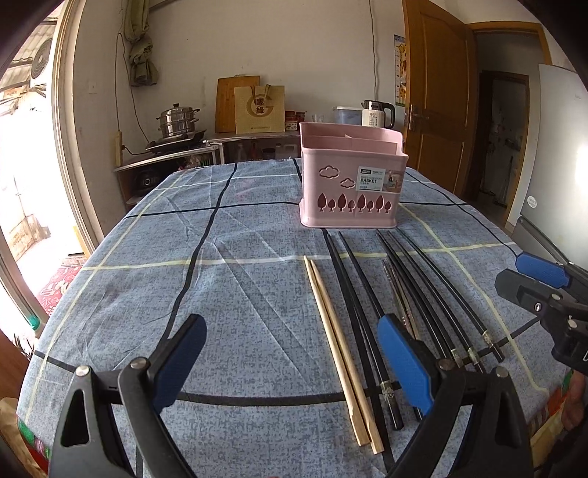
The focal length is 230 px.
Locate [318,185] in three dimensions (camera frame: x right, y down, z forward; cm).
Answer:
(3.5, -8.7, 28.3)

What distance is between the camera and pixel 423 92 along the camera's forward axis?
3.220ft

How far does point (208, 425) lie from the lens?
4.21 inches

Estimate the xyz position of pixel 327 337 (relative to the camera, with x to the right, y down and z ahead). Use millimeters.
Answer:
(29, 67, 169)

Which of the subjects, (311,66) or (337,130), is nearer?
(337,130)

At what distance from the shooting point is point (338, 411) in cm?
11.9

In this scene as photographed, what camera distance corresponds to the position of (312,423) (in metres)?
0.11

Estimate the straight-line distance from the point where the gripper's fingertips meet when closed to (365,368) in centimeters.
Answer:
7.7

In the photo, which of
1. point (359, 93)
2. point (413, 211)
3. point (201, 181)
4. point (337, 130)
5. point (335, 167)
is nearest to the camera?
point (335, 167)

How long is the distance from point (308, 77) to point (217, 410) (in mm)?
1796

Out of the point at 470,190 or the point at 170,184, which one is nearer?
the point at 170,184

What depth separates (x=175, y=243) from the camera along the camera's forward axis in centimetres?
28.3

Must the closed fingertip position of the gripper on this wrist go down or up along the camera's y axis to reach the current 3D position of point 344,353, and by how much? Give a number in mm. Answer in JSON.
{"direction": "down", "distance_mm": 41}

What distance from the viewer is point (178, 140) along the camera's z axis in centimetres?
108.2

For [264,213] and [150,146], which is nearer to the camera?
[264,213]

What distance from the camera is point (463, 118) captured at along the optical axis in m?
1.11

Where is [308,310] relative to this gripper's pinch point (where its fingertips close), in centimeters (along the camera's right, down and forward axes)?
(1.6, 1.6, 6.3)

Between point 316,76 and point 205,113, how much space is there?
85.4cm

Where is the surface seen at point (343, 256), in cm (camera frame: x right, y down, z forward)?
(6.0, 0.4, 25.4)

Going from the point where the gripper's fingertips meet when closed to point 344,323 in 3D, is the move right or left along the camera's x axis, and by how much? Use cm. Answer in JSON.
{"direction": "right", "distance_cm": 4.6}

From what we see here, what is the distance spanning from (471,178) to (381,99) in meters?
1.93

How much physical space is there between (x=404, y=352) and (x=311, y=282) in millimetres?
142

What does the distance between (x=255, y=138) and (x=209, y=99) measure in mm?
659

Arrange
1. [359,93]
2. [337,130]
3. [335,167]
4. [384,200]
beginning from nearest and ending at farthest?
[335,167] < [384,200] < [337,130] < [359,93]

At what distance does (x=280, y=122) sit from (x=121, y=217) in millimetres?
1205

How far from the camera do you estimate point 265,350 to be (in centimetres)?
15.9

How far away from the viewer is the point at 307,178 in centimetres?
28.4
